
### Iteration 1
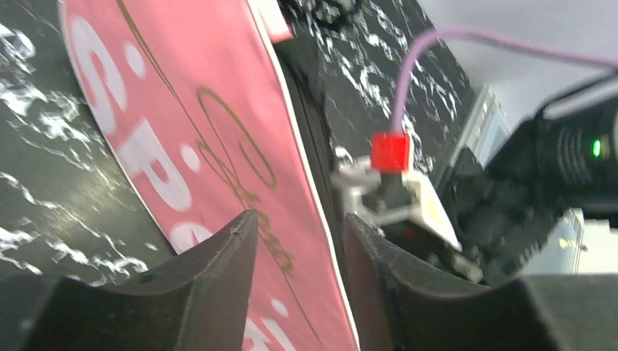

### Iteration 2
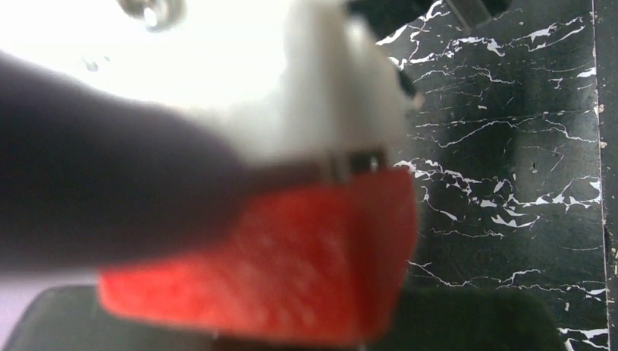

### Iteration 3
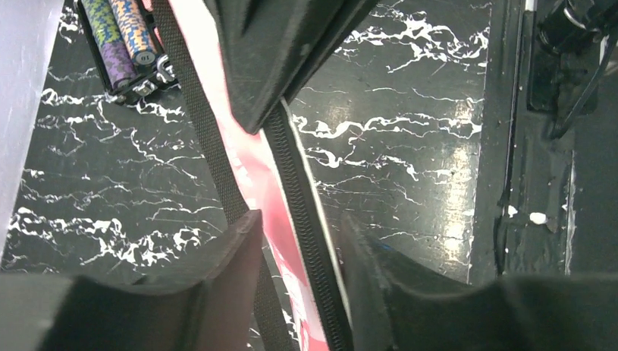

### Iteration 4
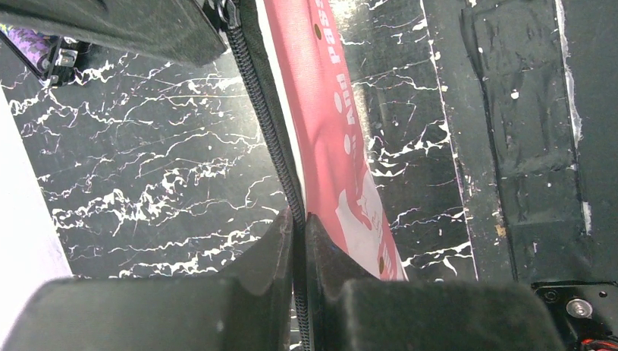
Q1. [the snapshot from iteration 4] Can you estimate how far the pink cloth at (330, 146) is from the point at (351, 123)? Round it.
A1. 5 cm.

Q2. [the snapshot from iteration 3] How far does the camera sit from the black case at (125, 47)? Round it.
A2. 50 cm.

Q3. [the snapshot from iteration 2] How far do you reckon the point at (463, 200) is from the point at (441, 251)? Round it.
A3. 6 cm.

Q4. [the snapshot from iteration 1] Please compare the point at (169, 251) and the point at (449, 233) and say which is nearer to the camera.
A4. The point at (449, 233).

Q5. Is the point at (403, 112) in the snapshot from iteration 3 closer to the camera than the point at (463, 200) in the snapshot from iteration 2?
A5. Nope.

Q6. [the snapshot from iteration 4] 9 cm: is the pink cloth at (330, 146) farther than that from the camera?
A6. Yep.

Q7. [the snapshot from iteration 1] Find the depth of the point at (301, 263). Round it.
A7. 22 cm.

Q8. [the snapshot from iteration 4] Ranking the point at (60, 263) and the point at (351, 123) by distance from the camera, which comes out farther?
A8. The point at (60, 263).

